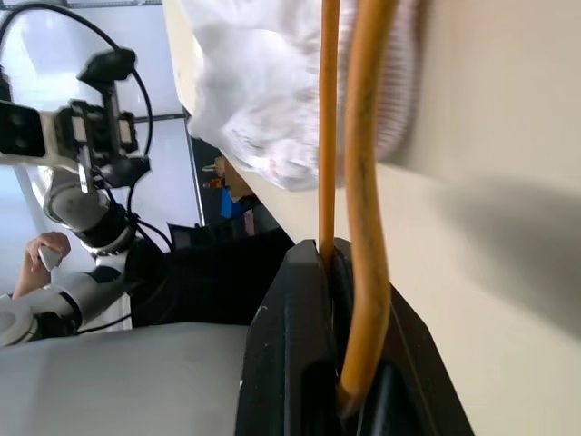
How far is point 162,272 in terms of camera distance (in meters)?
0.489

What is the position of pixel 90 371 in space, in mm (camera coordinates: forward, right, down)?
(296, -164, 128)

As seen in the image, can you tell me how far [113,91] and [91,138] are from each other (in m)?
0.047

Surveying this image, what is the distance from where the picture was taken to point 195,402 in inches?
10.33

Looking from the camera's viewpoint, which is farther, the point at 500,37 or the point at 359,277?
the point at 500,37

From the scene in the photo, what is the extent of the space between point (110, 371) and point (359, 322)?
0.998 feet

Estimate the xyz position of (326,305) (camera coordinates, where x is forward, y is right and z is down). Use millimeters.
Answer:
(66, 7, 16)

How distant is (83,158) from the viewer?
0.330 meters

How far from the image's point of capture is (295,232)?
0.827ft

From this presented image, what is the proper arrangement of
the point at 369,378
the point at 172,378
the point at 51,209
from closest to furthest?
the point at 369,378 < the point at 172,378 < the point at 51,209

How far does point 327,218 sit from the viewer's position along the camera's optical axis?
0.271 feet

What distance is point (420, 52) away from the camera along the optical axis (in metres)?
0.109

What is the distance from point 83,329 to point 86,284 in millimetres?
56

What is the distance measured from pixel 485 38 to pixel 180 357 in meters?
0.300

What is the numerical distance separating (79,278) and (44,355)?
0.393 ft

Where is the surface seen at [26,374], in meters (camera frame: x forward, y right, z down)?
(0.297, -0.218, 0.132)

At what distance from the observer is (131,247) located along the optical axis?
452 millimetres

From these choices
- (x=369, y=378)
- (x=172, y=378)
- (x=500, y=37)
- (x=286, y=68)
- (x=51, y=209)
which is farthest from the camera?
(x=51, y=209)

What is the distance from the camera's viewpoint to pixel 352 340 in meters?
0.059

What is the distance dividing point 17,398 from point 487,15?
1.228ft

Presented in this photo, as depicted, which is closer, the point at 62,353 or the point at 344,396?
the point at 344,396

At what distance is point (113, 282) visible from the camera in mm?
432

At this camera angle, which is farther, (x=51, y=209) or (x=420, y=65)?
(x=51, y=209)
